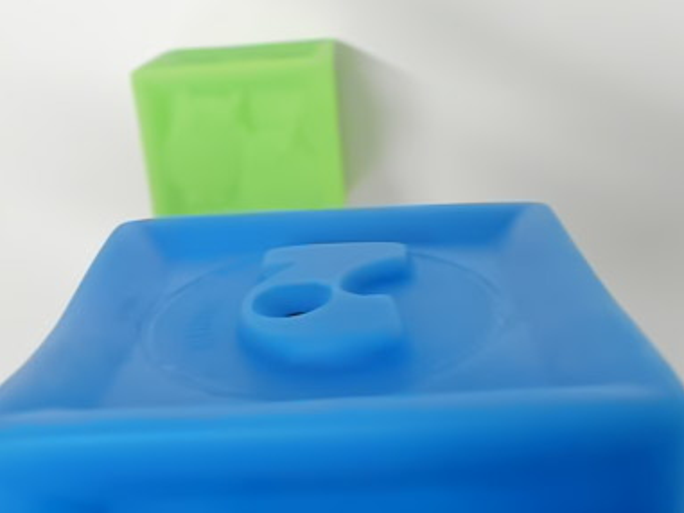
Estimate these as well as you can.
So how far away from us is point (103, 95) in this picture? Reply in plain English.
Relative to the camera, point (103, 95) sits at a depth of 309 mm.

Determine the distance from point (219, 15) to point (645, 9). Reply in plain English.
From point (219, 15) to point (645, 9) it is 140 mm.

How far is point (6, 289) from me, looking through this camera? Reply in plain English.
The camera depth at point (6, 289) is 331 mm.

Point (103, 95) is how far from point (607, 139)? Reply in plain English.
Straight-line distance, point (607, 139) to point (103, 95): 173 mm.

distance from camera to point (219, 15)? Reply in plain English.
Measured from the camera, point (219, 15) is 300 mm away.

So how far away from us is point (83, 74) in this picture? Reply in plain English.
The distance from the camera to point (83, 74) is 307 mm.

Tell me the distance from the camera to point (586, 90). Reply in plain English.
Point (586, 90) is at a depth of 305 mm.

